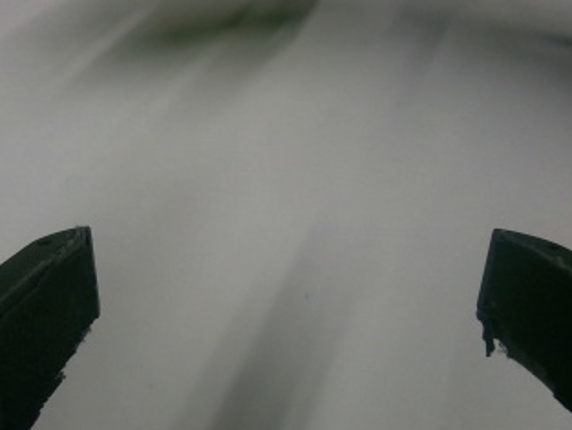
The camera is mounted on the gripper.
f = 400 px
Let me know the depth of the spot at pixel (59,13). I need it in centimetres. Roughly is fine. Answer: about 24 centimetres
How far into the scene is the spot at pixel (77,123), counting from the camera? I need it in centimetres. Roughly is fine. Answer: about 20 centimetres
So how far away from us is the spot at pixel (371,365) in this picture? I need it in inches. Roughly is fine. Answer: about 7 inches
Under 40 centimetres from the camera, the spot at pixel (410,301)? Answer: yes
